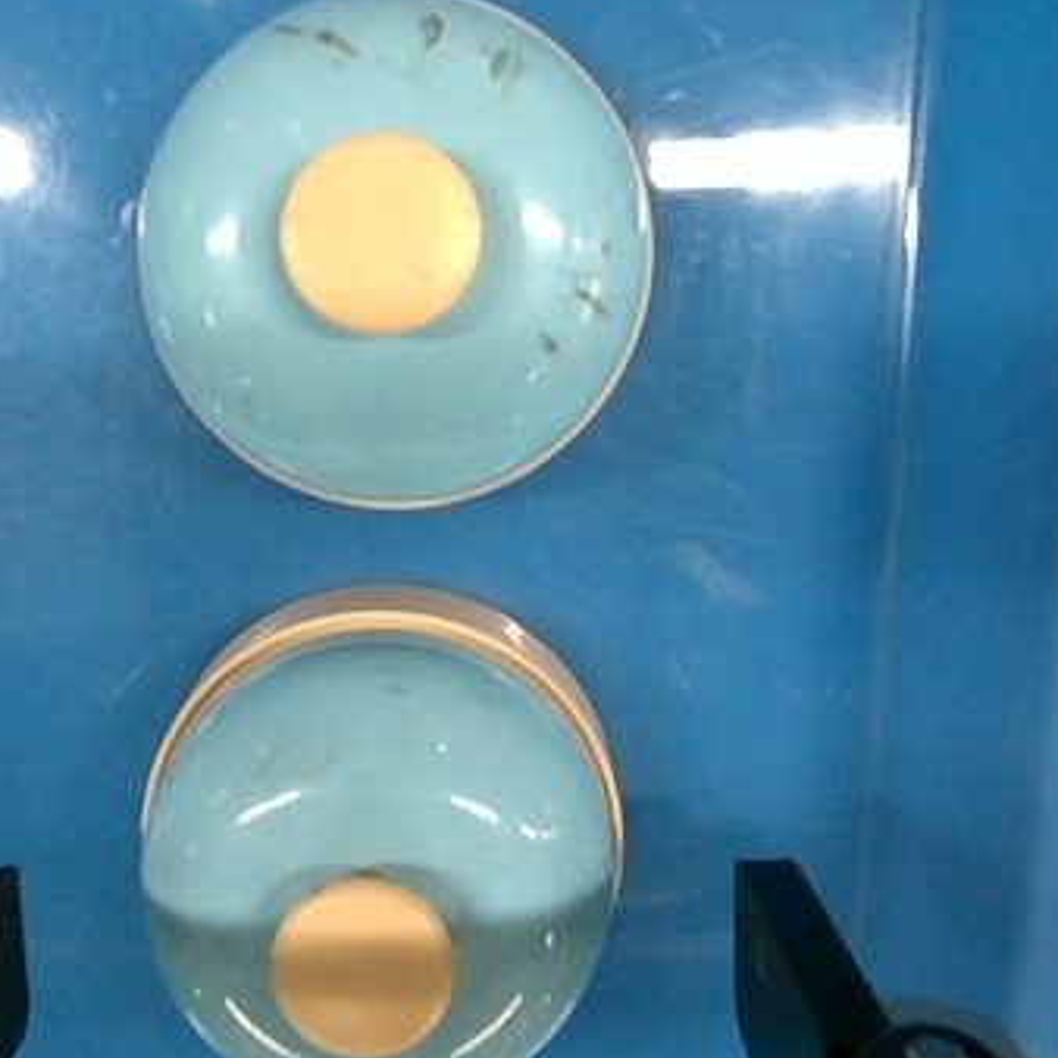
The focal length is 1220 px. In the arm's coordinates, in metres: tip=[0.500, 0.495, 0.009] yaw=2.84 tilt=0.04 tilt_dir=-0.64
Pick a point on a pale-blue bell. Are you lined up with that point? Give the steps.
Pale-blue bell: pixel (380, 871)
Spot straight below the gripper: (378, 883)
Error right in the image ~ 0.003 m
Error up in the image ~ 0.017 m
Image right, in the arm's axes = (cos(yaw), sin(yaw)) = (cos(2.84), sin(2.84)) = (-0.955, 0.297)
Image up, in the arm's axes = (-sin(yaw), cos(yaw)) = (-0.297, -0.955)
Move = error right * image right + error up * image up = 0.003 * (-0.955, 0.297) + 0.017 * (-0.297, -0.955) = (-0.008, -0.015) m
Goal = tip + move = (0.500, 0.495) + (-0.008, -0.015) = (0.492, 0.480) m
Length of the move = sqrt((-0.008)**2 + (-0.015)**2) = 0.017 m
Lined up (within 0.02 m)? 0.017 < 0.02, so yes
